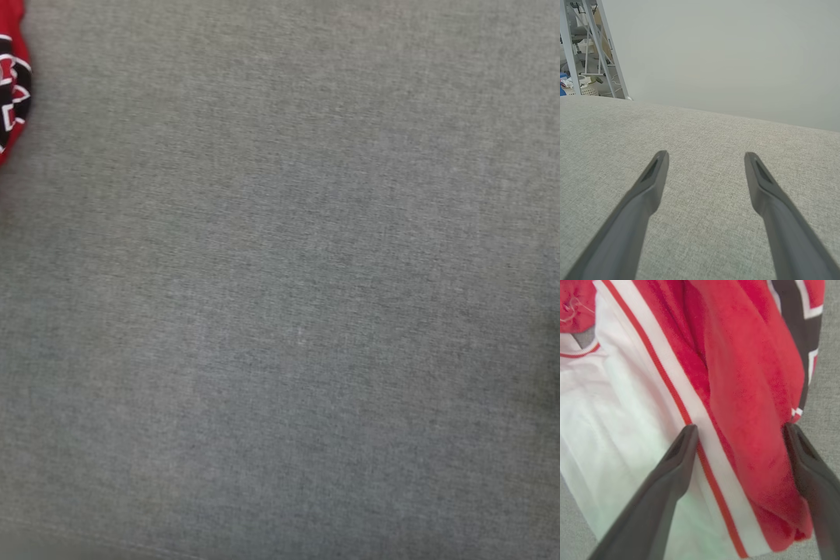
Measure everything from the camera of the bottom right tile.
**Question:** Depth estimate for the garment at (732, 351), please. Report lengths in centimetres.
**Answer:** approximately 8.2cm

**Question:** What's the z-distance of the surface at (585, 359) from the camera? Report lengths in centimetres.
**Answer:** approximately 13.9cm

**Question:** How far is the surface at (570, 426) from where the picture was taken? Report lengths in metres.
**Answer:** approximately 0.120m

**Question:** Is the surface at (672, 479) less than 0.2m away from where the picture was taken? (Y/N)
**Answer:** Y

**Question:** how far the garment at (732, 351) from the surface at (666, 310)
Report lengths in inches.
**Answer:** approximately 2.1in

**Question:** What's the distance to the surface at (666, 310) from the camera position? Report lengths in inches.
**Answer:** approximately 4.5in

